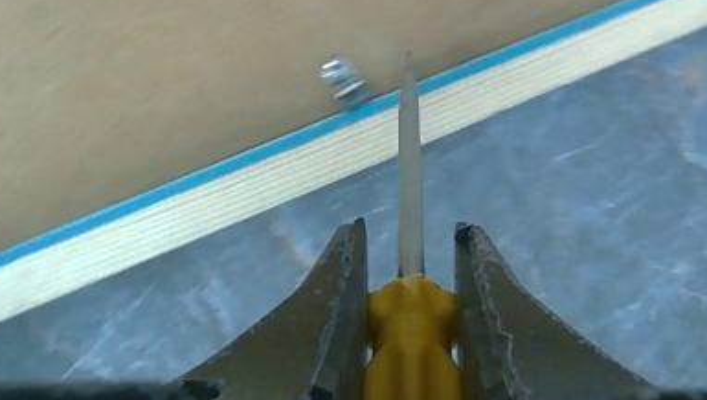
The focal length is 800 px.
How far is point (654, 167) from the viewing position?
0.283 metres

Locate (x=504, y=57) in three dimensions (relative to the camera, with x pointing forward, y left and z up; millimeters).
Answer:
(230, -45, 42)

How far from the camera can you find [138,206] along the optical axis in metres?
0.224

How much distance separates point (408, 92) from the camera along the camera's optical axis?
0.215 meters

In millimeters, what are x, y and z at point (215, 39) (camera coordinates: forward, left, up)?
(217, 37, 44)

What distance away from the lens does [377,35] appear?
225 millimetres

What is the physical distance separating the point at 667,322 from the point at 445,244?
0.371ft

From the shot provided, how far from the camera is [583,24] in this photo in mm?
234

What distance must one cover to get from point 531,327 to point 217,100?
149 mm

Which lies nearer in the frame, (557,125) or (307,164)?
(307,164)

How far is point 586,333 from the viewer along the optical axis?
0.308m

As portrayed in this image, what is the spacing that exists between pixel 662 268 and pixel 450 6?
149 millimetres

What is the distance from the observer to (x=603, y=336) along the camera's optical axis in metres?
0.312

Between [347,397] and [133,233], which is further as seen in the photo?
[133,233]

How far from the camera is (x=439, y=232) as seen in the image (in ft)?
0.882

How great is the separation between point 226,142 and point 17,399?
19.6 centimetres

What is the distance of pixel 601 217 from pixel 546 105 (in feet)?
0.176

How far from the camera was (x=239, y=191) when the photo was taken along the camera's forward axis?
0.227m

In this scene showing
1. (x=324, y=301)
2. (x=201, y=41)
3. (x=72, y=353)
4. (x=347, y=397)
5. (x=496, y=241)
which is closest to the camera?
(x=347, y=397)

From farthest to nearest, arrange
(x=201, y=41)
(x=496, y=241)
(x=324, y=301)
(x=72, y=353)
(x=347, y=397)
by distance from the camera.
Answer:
(x=496, y=241)
(x=72, y=353)
(x=201, y=41)
(x=324, y=301)
(x=347, y=397)

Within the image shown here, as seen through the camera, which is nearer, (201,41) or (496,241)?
(201,41)

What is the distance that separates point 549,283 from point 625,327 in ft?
0.150

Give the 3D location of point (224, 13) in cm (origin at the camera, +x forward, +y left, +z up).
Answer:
(21.4, 3.4, 5.0)
